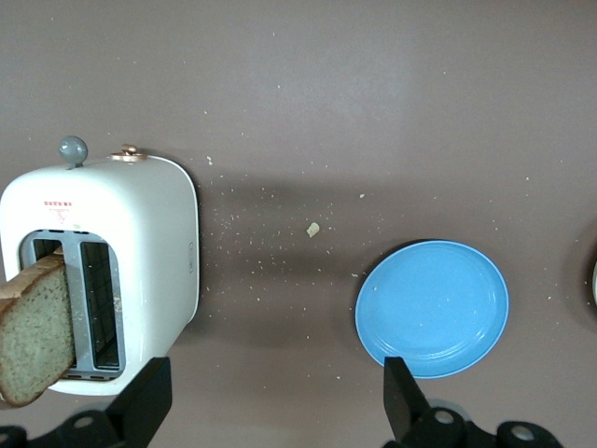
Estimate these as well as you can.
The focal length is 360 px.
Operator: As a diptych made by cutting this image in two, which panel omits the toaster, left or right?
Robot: right
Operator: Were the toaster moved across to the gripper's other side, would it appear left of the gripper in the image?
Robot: no
